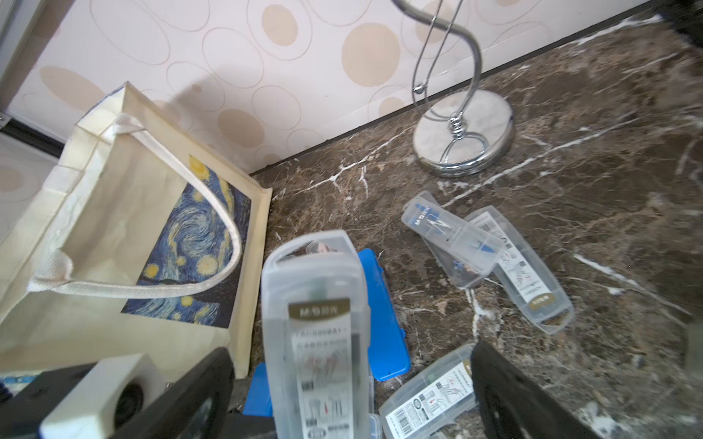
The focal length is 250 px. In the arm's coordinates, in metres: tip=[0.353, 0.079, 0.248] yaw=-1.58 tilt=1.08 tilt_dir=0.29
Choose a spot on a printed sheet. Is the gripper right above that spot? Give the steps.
Printed sheet: at (317, 327)
Spot straight below the gripper: (361, 359)
Offset right in the image: about -0.010 m
Offset up in the image: about 0.010 m
Image right, in the arm's axes = (cos(yaw), sin(yaw)) = (cos(-1.58), sin(-1.58)) = (-0.009, -1.000)
Image up, in the arm's axes = (-sin(yaw), cos(yaw)) = (1.000, -0.009)
Move = offset right * image right + offset up * image up = -0.010 * (-0.009, -1.000) + 0.010 * (1.000, -0.009) = (0.010, 0.010) m
Goal = tip + move = (0.353, 0.079) + (0.010, 0.010) = (0.363, 0.089) m
Length of the move = sqrt(0.010^2 + 0.010^2) = 0.014 m
Lined up (within 0.02 m)? 0.014 < 0.02, so yes
